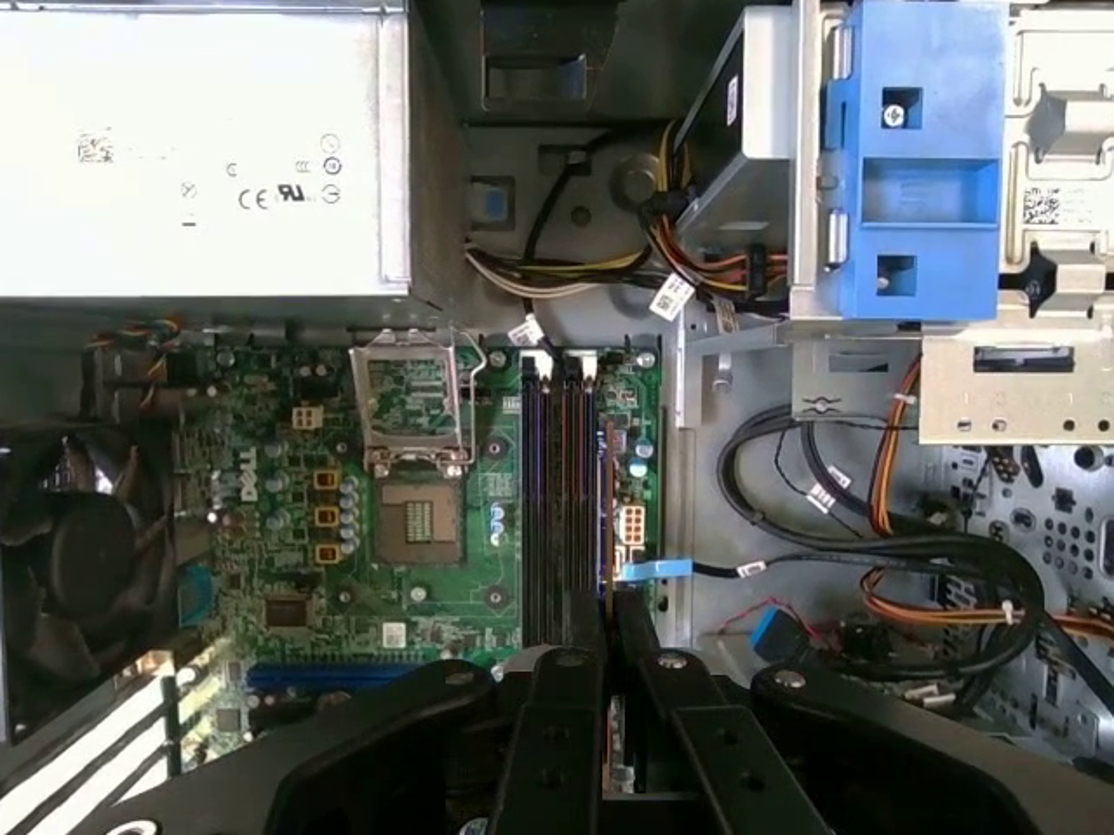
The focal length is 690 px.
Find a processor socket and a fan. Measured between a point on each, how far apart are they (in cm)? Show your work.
Processor socket: at (418, 505), depth ≈ 33.7 cm
Fan: at (79, 555), depth ≈ 23.2 cm
Difference across the image ≈ 9.5 cm
Depth difference = 33.7 - 23.2 = 10.5 cm
Total distance = √(difference across the image² + depth difference²) = √(9.5² + 10.5²) = 14.2 cm
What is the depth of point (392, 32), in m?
0.186
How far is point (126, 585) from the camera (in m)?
0.258
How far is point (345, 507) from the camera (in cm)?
33.0
